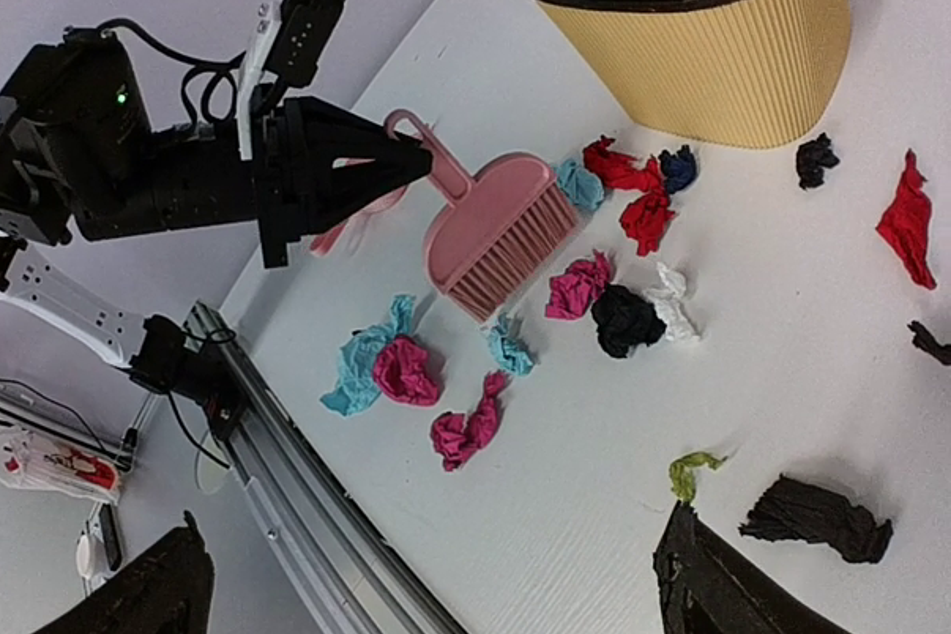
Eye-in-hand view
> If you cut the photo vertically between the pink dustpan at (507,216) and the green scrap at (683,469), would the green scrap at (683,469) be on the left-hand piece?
no
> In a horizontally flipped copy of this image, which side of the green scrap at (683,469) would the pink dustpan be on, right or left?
right
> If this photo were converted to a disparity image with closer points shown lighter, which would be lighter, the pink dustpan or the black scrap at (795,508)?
the black scrap
